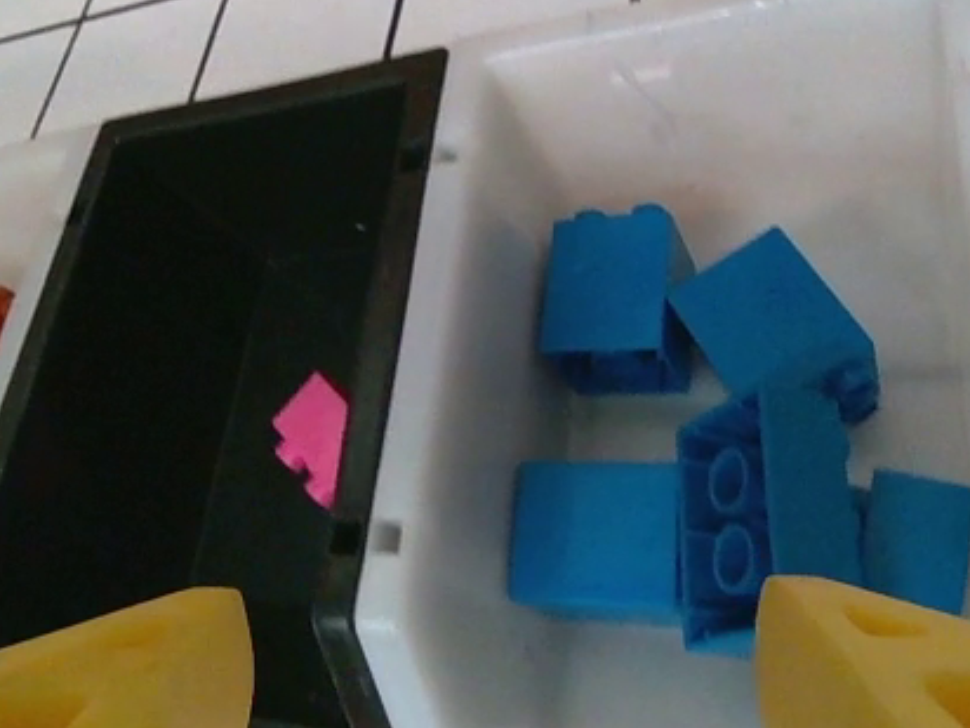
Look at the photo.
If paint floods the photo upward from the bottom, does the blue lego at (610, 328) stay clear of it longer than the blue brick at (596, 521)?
Yes.
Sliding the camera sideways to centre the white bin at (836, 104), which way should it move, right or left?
Right.
